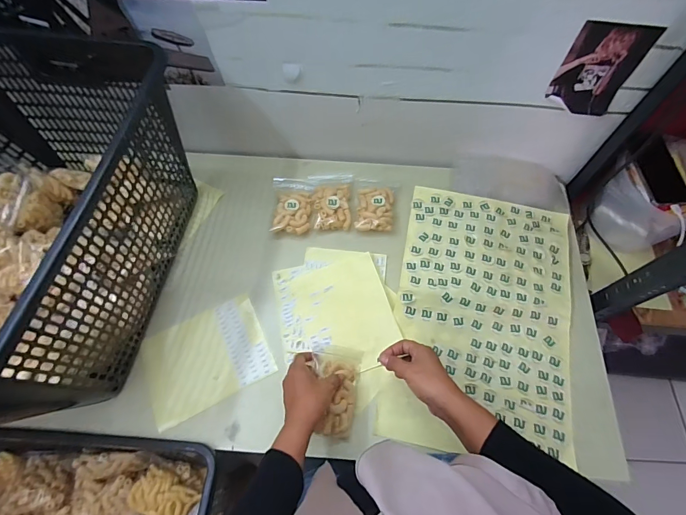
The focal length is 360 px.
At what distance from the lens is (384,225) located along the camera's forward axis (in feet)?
2.371

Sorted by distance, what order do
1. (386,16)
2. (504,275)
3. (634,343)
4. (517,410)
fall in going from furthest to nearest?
1. (634,343)
2. (504,275)
3. (517,410)
4. (386,16)

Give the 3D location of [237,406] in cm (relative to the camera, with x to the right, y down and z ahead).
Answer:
(-17.6, 25.1, 62.7)

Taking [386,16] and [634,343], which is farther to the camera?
[634,343]

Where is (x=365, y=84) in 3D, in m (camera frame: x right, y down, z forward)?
(0.042, -0.312, 0.635)

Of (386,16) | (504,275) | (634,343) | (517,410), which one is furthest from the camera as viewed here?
(634,343)

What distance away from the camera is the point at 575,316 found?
640 millimetres

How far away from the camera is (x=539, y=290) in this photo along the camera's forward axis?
653 mm

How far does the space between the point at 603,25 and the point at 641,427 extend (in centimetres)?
145.7

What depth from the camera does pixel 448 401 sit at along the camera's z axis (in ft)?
1.488

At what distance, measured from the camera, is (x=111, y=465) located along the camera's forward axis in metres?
0.670

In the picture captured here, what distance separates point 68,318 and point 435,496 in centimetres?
46.1

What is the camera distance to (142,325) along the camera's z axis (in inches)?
26.06

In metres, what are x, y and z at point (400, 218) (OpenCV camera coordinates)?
(0.126, -0.085, 0.761)

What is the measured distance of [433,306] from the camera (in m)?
0.652

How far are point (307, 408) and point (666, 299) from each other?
778 mm

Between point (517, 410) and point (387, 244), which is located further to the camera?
point (387, 244)

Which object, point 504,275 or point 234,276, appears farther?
point 234,276

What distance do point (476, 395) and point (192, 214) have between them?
65.9 cm

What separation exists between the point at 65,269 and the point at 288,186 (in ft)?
1.430

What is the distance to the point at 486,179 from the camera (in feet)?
2.376

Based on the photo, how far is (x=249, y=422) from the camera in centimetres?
61.4

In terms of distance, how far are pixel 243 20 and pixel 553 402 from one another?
2.629 ft
